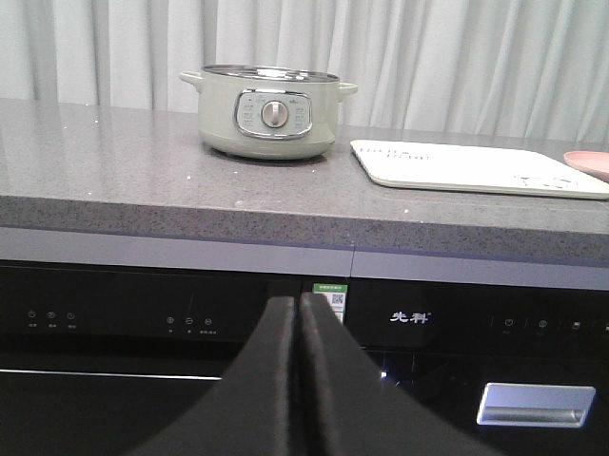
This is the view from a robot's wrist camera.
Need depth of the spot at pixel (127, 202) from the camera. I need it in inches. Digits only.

21.8

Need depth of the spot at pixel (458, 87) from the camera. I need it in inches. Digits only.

45.3

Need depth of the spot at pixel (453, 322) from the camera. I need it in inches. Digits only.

25.0

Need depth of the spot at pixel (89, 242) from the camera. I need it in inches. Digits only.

22.5

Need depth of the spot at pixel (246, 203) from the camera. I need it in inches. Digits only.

22.8

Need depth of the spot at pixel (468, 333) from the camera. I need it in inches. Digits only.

25.2

